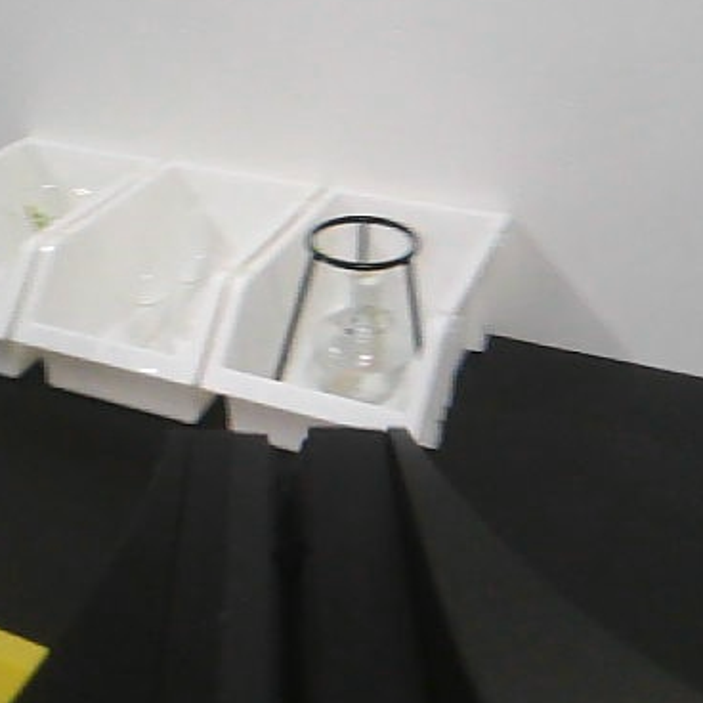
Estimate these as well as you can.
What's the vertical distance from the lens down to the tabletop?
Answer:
430 mm
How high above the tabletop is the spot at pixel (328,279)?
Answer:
103 mm
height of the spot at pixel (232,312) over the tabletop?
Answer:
97 mm
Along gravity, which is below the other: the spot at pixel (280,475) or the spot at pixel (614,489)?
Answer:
The spot at pixel (614,489)
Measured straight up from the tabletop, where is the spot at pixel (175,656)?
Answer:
366 mm
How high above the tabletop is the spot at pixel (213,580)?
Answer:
364 mm
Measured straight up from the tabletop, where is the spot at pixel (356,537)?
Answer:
360 mm
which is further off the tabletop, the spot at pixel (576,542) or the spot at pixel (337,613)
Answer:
The spot at pixel (337,613)
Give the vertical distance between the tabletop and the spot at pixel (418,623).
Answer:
361 mm
